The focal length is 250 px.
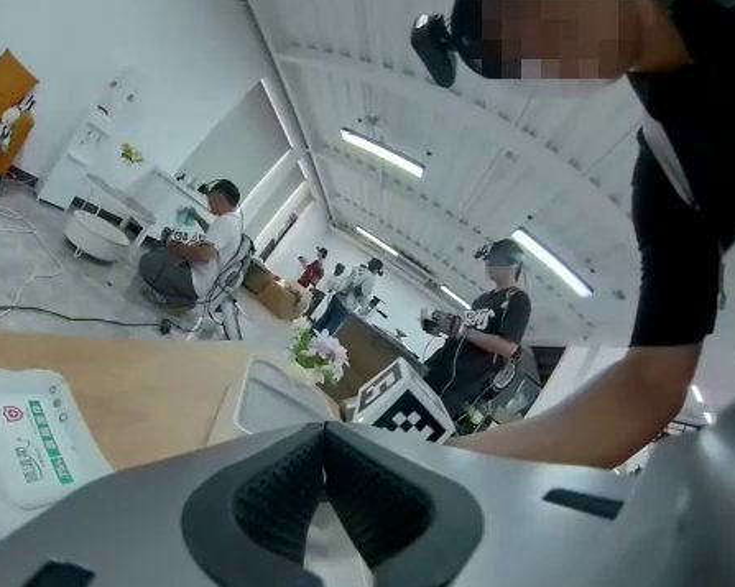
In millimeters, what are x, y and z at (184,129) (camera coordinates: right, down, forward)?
(-1982, -1933, 2043)

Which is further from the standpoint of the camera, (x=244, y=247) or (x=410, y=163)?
(x=410, y=163)

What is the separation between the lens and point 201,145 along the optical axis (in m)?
2.427

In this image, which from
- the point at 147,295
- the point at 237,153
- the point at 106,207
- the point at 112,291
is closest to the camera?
the point at 112,291

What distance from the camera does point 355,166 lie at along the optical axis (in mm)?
4064

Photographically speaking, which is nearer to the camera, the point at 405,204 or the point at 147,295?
the point at 147,295

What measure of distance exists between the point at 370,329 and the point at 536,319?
4935 mm

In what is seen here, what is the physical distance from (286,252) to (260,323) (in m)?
2.354

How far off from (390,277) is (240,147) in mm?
3904

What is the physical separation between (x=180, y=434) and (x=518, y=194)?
134.05 inches

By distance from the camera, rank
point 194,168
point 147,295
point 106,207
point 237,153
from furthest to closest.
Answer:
point 237,153, point 194,168, point 106,207, point 147,295

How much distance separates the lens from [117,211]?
182.4 cm

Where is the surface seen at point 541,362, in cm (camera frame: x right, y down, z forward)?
(424.5, 159.3, 537.6)

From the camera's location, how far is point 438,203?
12.570 feet

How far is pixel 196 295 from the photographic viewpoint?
1.403 meters

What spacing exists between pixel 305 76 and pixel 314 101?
43.5 cm

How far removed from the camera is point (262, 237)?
477.1cm

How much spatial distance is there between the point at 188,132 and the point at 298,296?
3119 mm

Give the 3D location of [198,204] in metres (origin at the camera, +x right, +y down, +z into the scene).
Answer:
(-1.877, -1.044, 2.309)

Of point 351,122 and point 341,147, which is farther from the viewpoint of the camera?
point 341,147

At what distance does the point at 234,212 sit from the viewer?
152.7cm

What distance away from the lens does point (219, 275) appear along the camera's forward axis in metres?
1.507

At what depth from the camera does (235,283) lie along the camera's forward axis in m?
1.613
